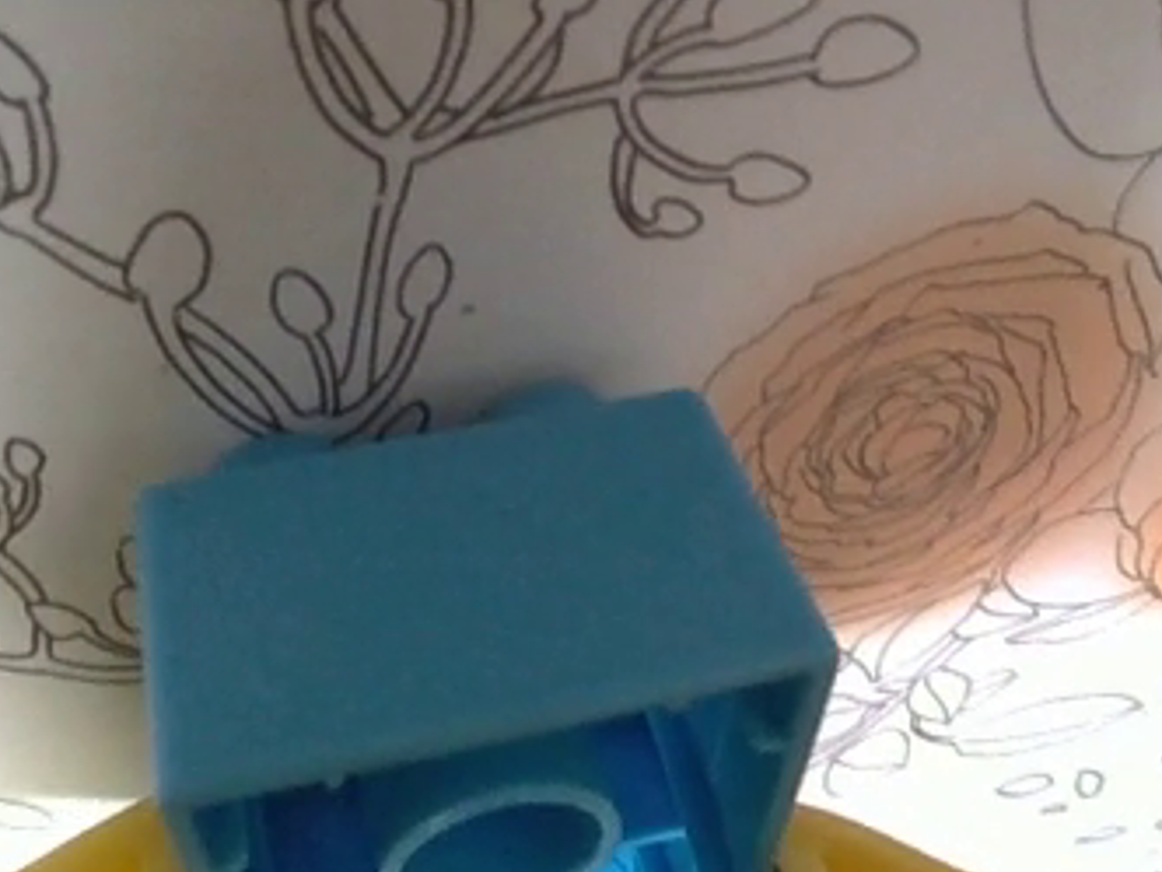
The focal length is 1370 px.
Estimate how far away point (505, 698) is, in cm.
6.5
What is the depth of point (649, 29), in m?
0.07
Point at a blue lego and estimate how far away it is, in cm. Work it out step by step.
Pixel: (488, 677)
Opposite edges: (183, 860), (810, 744)
Size in the image = √((810 - 183)² + (860 - 744)²) = 638 px
Actual size ≈ 3.2 cm
Distance = focal length × actual size / size in the image = 1370 × 3.2 / 638 = 6.9 cm
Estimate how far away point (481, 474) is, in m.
0.07
